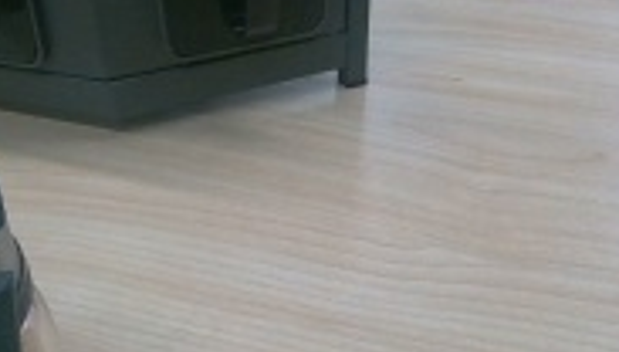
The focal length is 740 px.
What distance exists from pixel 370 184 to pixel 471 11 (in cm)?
23.4

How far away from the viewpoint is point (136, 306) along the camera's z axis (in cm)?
28.4

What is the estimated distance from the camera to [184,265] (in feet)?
1.00

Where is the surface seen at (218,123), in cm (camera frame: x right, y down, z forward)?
(-5.1, -2.8, 40.8)

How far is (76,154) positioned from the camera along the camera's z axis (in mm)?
381

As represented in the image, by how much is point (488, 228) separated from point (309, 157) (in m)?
0.10

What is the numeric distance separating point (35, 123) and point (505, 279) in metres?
0.27

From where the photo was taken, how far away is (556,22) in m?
0.53

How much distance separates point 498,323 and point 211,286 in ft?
0.37

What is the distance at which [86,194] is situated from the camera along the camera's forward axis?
349mm

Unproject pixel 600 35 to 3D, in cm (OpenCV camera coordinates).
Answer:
(18.9, -9.0, 50.7)

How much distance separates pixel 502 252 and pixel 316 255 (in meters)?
0.08

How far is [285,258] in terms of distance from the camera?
31.0cm

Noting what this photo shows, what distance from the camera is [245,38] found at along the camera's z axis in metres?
0.40

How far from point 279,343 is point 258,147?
141mm

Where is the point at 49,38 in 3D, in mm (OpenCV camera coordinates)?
(-133, -69, 376)

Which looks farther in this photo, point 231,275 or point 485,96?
point 485,96

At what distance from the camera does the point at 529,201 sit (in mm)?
346

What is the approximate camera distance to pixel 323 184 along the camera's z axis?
1.174ft

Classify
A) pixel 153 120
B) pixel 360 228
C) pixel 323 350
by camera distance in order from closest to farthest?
pixel 323 350 → pixel 360 228 → pixel 153 120

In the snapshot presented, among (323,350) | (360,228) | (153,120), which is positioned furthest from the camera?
(153,120)

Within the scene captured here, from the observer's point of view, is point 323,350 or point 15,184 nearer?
point 323,350

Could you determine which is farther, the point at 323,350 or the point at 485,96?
the point at 485,96
